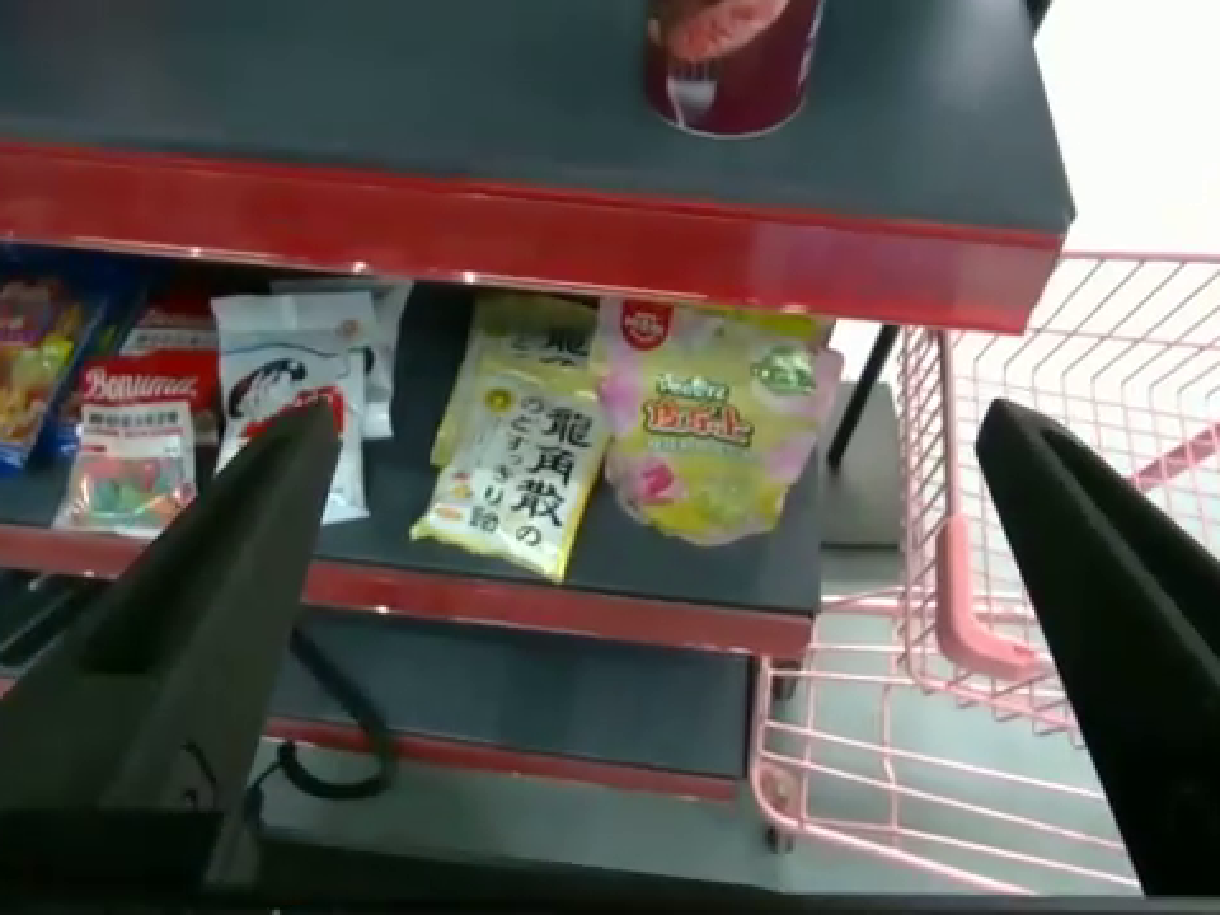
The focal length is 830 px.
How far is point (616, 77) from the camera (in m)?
0.334
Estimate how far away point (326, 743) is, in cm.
106.3
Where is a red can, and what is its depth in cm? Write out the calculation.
Location: (730, 47)
Opposite edges: (646, 68), (809, 68)
Span in pixels = 809 - 646 = 163 px
True span ≈ 5.8 cm
Distance = focal length · true span / span in pixels = 830 · 5.8 / 163 = 29.5 cm
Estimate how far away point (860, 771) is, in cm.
101.4
